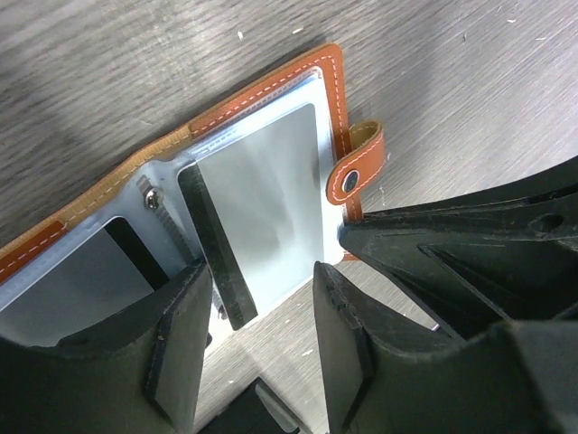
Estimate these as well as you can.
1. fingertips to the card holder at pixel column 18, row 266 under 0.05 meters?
no
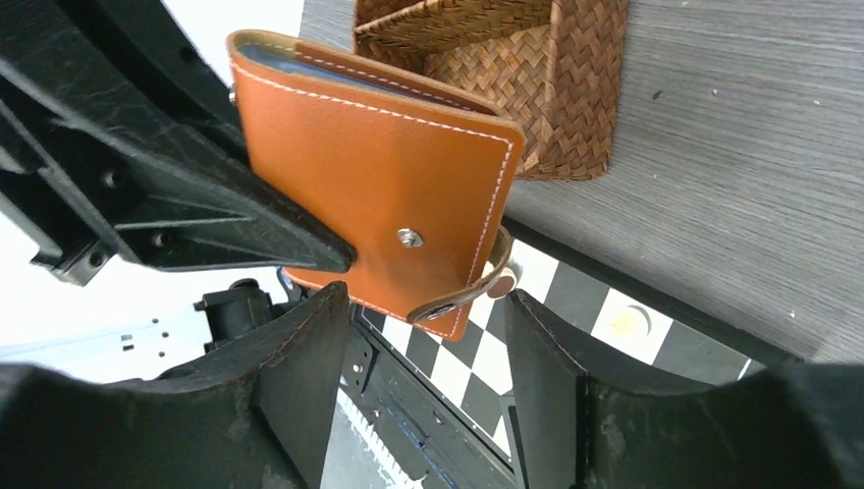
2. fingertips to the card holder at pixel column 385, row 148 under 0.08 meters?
yes
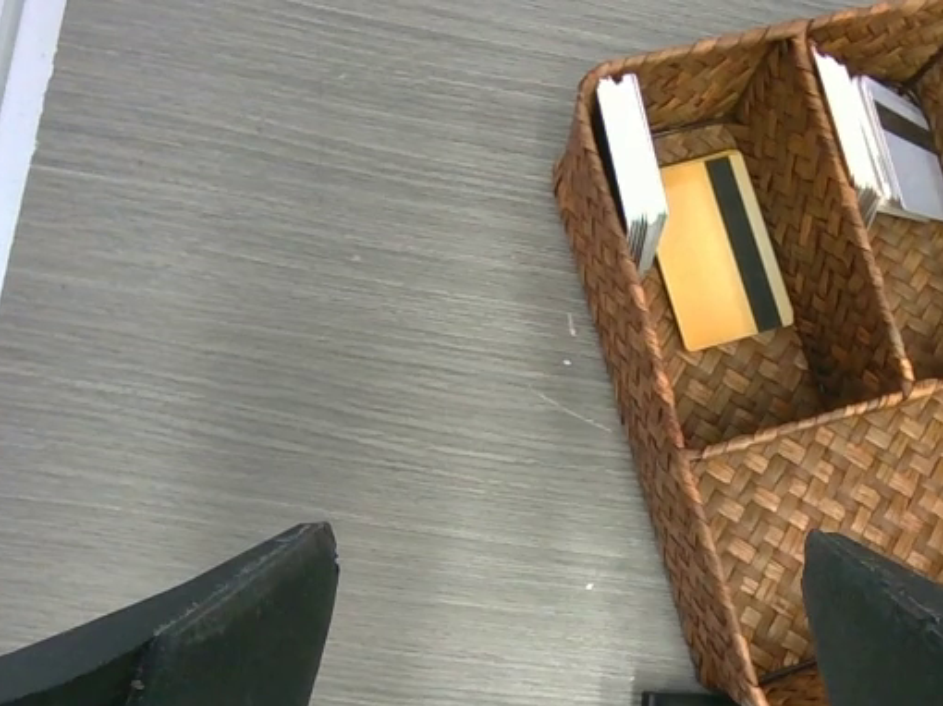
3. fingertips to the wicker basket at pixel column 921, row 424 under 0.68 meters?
yes
